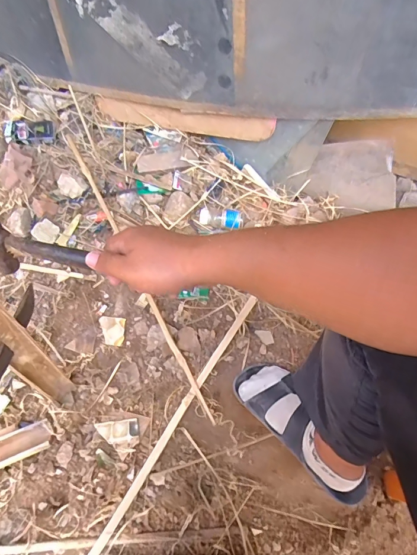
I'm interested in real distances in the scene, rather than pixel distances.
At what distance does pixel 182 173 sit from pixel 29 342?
50.3 cm

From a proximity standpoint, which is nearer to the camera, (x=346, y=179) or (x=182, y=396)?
(x=182, y=396)

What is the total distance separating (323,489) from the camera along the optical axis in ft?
1.961

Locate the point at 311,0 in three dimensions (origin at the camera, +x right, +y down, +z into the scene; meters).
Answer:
(0.162, -0.436, 0.559)

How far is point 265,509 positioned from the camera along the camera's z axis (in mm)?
571

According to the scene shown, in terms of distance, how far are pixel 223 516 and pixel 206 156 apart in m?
0.719

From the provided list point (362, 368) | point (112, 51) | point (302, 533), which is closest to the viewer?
point (362, 368)

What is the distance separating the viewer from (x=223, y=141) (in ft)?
2.709

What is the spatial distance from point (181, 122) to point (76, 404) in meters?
0.638

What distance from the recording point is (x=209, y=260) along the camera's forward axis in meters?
0.308

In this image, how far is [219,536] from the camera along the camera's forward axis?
0.546 meters

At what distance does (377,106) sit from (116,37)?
1.760 feet

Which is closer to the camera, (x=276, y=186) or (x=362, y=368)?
(x=362, y=368)

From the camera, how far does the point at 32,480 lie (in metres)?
0.583

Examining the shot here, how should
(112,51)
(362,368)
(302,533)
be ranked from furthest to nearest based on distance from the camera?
(112,51), (302,533), (362,368)

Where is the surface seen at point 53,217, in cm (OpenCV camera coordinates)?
(-34.5, -13.4, 79.4)

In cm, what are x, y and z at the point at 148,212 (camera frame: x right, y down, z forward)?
(-13.3, -14.5, 79.8)

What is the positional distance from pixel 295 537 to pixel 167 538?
201mm

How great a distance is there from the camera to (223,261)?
30.2 centimetres

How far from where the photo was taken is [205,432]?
2.089 ft

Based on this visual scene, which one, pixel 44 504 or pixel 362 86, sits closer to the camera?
pixel 44 504

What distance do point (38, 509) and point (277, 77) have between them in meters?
0.851

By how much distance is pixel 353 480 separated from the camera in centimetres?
53.2
